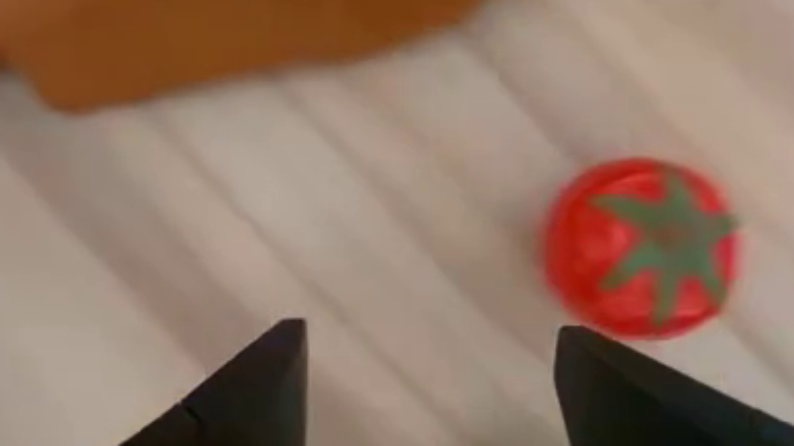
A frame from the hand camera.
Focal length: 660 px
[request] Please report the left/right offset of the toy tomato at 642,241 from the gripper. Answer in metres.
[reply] right by 0.06
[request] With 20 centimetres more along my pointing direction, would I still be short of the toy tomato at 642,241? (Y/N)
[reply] N
